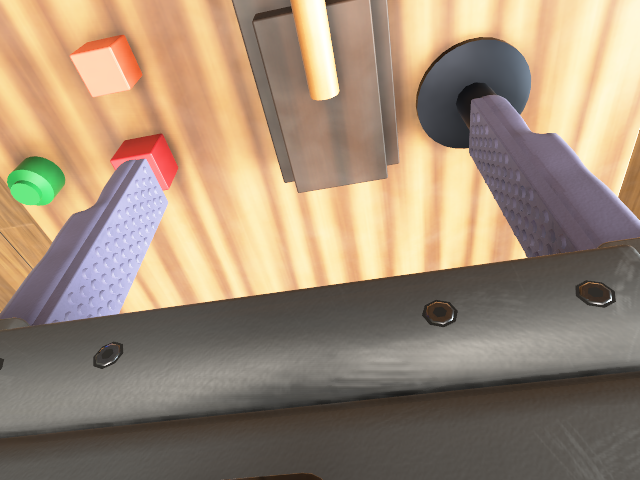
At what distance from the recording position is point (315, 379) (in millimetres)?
56

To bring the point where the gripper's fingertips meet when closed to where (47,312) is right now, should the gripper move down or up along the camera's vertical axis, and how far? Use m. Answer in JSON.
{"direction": "down", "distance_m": 0.046}

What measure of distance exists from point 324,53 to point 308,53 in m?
0.012

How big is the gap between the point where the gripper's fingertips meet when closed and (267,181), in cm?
34.6

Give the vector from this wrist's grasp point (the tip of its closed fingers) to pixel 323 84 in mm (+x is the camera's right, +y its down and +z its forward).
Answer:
(7, -90, 179)

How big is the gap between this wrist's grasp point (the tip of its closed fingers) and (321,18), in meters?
0.198

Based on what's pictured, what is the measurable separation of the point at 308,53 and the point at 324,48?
0.012 metres

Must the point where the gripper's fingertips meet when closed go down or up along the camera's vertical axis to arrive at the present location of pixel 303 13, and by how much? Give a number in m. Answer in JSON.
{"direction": "up", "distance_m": 0.128}

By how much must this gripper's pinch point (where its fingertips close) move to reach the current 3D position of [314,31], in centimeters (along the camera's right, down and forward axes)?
(0.1, -11.9, 15.5)

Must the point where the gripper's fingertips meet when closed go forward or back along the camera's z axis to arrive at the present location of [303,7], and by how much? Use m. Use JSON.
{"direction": "forward", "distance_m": 0.145}

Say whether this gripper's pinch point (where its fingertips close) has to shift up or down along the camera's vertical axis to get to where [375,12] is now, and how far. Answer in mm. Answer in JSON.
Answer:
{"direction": "up", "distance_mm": 151}

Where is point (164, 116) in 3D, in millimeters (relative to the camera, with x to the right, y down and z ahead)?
(-159, -126, 437)

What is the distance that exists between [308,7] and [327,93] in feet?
0.204

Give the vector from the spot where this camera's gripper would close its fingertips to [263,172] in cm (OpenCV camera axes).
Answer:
(-5.9, -4.6, 33.2)

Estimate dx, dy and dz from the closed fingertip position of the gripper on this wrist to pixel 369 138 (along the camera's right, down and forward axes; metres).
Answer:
(0.049, -0.062, 0.235)

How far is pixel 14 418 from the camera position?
2.37 inches

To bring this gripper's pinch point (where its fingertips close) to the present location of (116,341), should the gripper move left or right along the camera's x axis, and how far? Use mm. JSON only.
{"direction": "left", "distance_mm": 28}

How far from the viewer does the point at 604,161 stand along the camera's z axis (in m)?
0.479

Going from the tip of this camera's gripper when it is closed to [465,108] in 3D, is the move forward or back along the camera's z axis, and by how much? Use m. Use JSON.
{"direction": "forward", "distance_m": 0.245}

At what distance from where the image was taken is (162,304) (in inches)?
24.54
